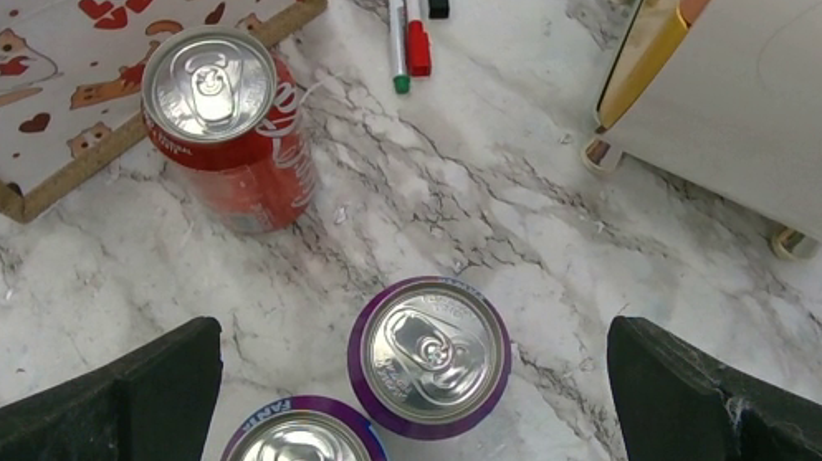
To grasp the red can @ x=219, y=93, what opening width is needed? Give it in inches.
2.3
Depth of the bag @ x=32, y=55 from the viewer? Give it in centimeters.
27.3
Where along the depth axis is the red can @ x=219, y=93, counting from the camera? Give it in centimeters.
26.5
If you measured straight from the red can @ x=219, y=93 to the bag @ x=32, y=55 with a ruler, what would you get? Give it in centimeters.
8.5
